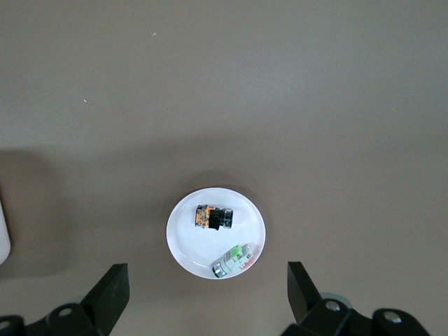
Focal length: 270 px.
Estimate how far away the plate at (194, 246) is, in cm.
50.7
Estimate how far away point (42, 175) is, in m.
0.500
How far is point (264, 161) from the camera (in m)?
0.491
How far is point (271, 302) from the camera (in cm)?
55.1
